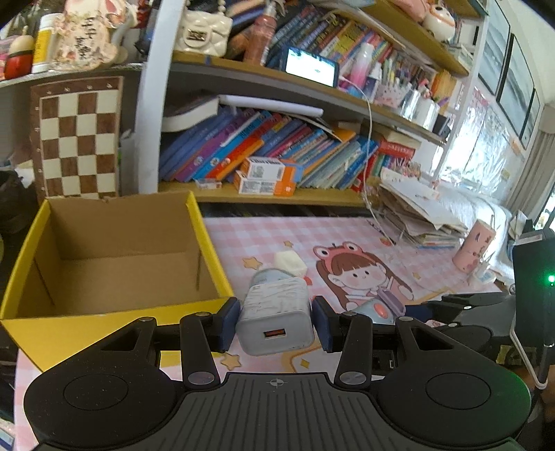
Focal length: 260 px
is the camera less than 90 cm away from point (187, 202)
Yes
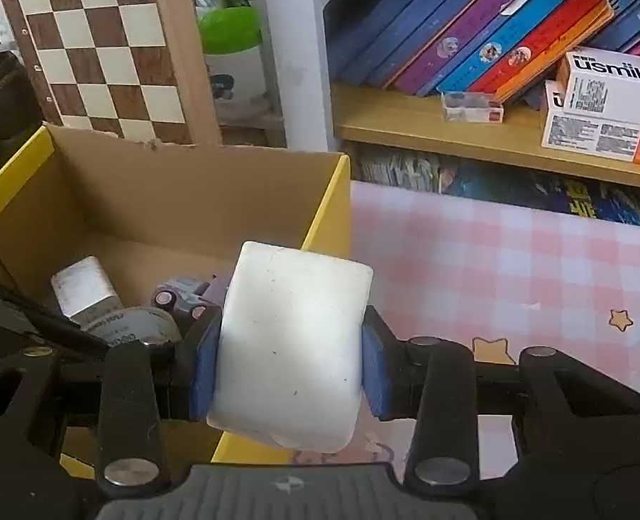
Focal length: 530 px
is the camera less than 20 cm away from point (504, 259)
No
